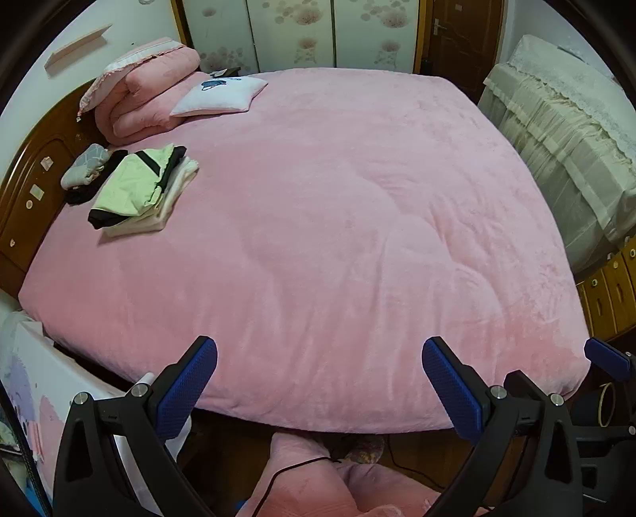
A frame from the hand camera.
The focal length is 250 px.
* **the point at (231, 101) depth estimate (metres):** 0.86
* **nearer the camera, the point at (477, 185) or the point at (489, 333):** point at (489, 333)
* **the point at (488, 229)/the point at (491, 313) farther from lens:** point at (488, 229)
* **the point at (315, 405) depth (from camera) (metres):** 0.37
* **camera-to-point at (259, 210) distance (metres):** 0.56
